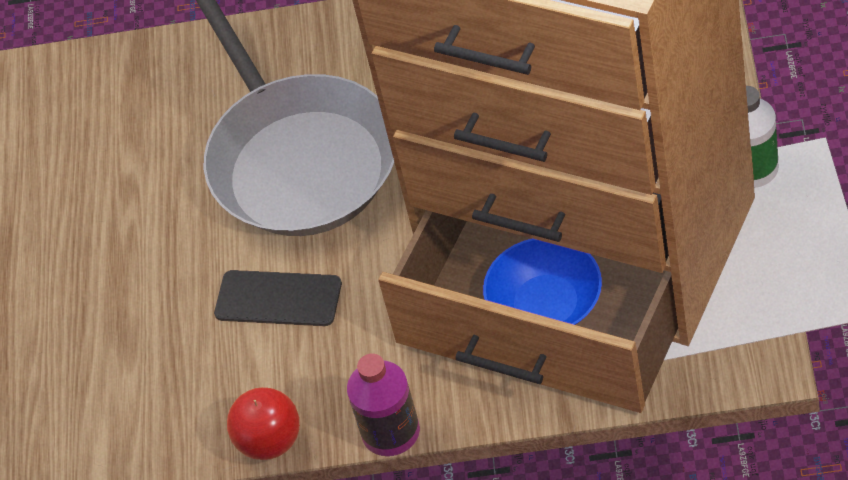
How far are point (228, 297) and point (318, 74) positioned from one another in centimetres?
32.2

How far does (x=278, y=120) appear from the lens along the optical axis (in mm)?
3293

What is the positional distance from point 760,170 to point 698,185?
0.248 meters

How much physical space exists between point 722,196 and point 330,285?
1.581 ft

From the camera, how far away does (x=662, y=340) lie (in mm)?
2962

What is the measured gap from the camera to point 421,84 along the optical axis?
9.134ft

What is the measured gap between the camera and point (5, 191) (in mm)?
3297

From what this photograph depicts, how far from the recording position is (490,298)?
9.964 feet

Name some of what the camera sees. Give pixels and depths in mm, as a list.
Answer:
- bottle (383, 406): 2905 mm
- bowl (544, 280): 3070 mm

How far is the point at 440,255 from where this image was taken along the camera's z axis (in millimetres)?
3090

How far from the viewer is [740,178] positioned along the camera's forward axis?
3031 mm

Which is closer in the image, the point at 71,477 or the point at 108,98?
the point at 71,477

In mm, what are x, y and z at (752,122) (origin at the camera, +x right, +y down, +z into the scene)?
(378, -135, 3044)

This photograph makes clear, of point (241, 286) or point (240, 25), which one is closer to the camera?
point (241, 286)

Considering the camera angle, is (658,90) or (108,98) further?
(108,98)

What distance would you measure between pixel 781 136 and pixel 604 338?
132.2cm

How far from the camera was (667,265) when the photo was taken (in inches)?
113.82

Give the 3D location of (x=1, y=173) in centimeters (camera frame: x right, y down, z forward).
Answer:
(-53.0, -8.3, 331.6)
